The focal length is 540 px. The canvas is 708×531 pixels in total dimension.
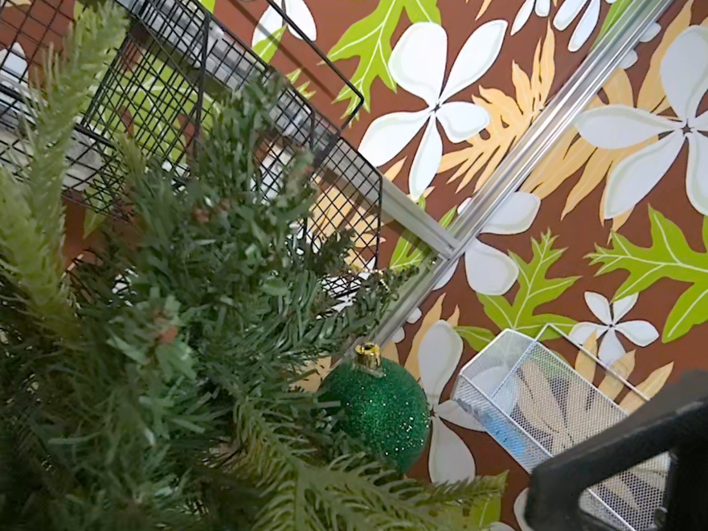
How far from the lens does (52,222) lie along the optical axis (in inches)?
6.55

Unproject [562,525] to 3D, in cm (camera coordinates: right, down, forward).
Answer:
(5.1, 6.0, 12.7)

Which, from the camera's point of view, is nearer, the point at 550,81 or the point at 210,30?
the point at 210,30

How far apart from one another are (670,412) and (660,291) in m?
0.655

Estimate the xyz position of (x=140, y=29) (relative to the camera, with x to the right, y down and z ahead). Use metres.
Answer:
(-0.156, -0.157, 0.417)

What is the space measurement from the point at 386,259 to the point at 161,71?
44.4 cm

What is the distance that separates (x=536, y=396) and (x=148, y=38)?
2.065ft

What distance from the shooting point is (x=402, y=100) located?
0.651 metres

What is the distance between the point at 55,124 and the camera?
6.60 inches

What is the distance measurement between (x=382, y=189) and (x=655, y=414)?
0.566 m

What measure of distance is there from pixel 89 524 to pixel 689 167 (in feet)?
2.660

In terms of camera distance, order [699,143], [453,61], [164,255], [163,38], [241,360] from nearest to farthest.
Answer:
1. [164,255]
2. [241,360]
3. [163,38]
4. [453,61]
5. [699,143]

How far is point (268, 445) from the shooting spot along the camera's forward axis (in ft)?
0.539

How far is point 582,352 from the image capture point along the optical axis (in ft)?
2.442

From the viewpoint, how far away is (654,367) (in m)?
0.691

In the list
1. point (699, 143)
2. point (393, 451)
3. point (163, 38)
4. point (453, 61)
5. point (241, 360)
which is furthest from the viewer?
point (699, 143)

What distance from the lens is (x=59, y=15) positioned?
1.303 feet

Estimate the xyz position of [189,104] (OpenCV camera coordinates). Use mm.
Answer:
(-140, -124, 478)

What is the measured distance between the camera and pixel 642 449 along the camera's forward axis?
135 mm

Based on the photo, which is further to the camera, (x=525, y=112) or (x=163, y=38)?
(x=525, y=112)

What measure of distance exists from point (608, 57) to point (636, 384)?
44.1 centimetres

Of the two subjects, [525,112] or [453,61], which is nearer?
[453,61]

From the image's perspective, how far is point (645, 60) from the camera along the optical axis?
0.818 m
